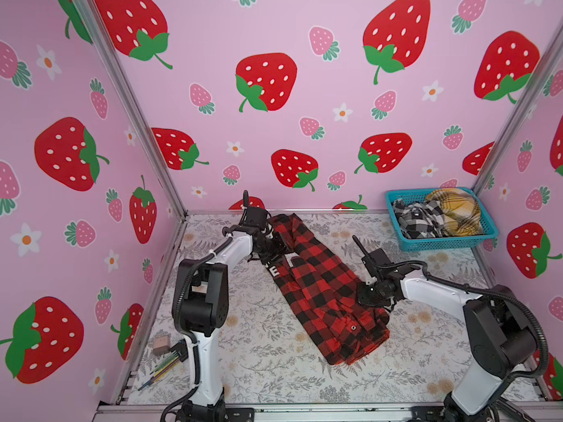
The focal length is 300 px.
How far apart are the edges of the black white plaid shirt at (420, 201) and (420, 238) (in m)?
0.17
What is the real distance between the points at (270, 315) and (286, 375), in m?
0.19
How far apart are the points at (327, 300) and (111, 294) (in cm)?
62.1
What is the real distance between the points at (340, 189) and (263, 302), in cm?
54.0
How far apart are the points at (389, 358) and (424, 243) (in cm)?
42.1
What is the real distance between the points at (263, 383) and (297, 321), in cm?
20.1
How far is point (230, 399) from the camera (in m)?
0.79
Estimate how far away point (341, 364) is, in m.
0.85
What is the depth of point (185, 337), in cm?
58.2
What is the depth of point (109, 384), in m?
0.79
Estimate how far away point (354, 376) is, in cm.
83.0
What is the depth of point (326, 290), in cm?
94.8
